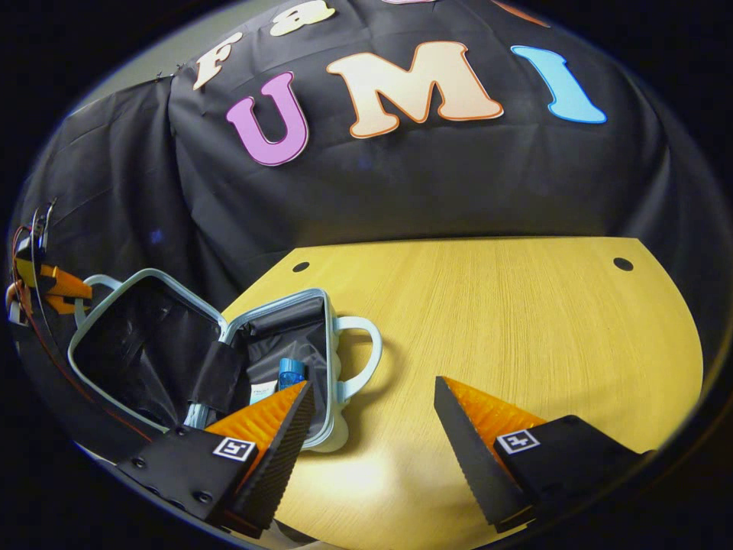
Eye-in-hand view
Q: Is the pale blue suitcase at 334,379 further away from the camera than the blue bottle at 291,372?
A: No
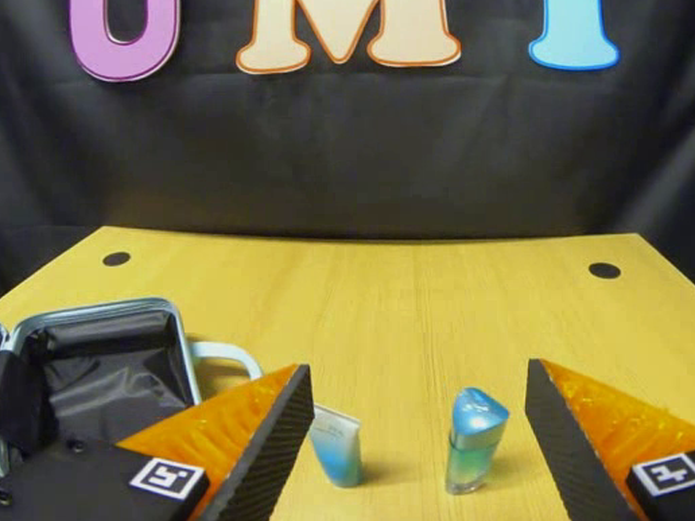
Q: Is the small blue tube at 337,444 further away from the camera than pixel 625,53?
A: No
